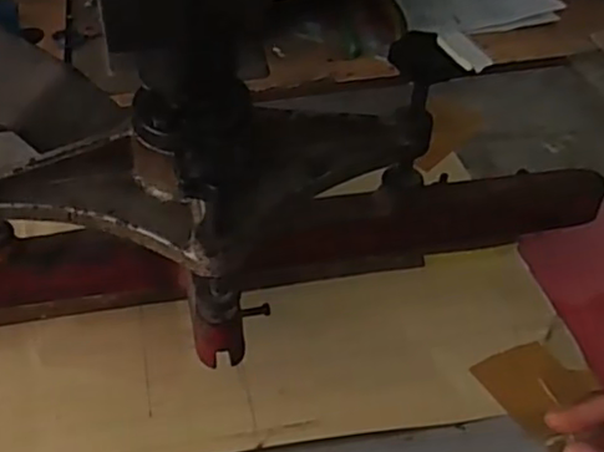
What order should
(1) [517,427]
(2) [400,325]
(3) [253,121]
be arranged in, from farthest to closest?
(2) [400,325] > (1) [517,427] > (3) [253,121]

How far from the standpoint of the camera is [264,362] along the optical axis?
1.377ft

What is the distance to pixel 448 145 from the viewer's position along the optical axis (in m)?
0.573

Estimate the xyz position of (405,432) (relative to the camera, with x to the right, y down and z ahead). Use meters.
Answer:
(0.054, 0.112, 0.400)

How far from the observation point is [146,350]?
0.420 metres

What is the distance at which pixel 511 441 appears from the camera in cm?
39.9

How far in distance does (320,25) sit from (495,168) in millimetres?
235

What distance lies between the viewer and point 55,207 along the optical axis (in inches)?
13.62

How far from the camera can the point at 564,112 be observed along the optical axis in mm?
604

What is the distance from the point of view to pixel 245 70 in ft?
2.084

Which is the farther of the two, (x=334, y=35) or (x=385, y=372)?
(x=334, y=35)

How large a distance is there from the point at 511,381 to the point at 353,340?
0.292 ft

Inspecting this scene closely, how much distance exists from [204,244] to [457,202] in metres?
0.196

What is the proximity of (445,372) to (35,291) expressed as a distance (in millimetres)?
244

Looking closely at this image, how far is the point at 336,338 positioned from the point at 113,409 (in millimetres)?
141

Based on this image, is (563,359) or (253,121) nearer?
(253,121)

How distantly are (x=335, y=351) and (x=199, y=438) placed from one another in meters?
0.099

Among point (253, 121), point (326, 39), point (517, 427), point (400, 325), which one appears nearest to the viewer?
point (253, 121)

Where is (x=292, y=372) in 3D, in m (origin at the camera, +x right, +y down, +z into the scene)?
(-0.008, 0.086, 0.418)

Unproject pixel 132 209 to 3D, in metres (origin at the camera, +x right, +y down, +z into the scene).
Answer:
(-0.086, -0.008, 0.342)

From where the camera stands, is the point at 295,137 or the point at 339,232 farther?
the point at 339,232

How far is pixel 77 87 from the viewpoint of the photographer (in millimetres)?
408

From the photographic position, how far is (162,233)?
0.334 meters
